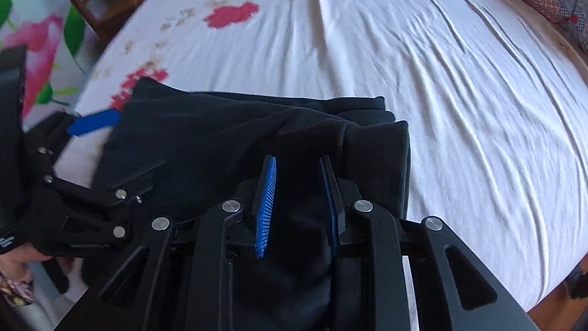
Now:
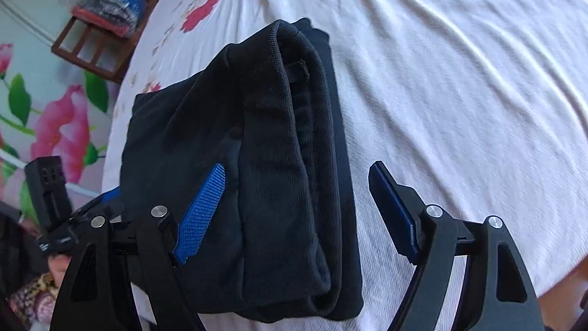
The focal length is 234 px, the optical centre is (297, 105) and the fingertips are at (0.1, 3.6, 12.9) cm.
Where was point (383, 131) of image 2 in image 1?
[417, 213]
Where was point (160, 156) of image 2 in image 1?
[177, 172]
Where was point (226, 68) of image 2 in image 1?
[336, 140]
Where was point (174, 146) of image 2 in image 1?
[203, 172]
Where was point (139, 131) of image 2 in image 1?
[145, 127]
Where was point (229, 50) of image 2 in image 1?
[349, 129]
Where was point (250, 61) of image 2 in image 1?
[371, 149]
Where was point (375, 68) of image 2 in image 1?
[420, 161]
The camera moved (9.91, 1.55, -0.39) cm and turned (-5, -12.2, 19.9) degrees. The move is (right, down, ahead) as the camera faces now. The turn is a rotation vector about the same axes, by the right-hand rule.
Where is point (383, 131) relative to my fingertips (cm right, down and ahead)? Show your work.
Same point in image 1: (417, 213)
Lens distortion: too large to triangulate
Depth ≈ 14.4 cm
Right of the camera ≈ 5.5 cm
Down from the camera ≈ 1.7 cm
Offset = (right, down, depth) − fingertips = (5.5, 1.7, 14.4) − (0.1, 3.6, 12.9) = (5.4, -1.9, 1.5) cm
Between the fingers? no
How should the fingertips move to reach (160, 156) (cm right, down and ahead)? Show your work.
Same point in image 1: (177, 172)
Lens distortion: too large to triangulate
Depth ≈ 19.9 cm
Right of the camera ≈ -13.6 cm
Down from the camera ≈ 5.0 cm
Offset = (right, down, depth) − fingertips = (-13.6, 5.0, 19.9) − (0.1, 3.6, 12.9) = (-13.7, 1.4, 7.0) cm
Between the fingers? no
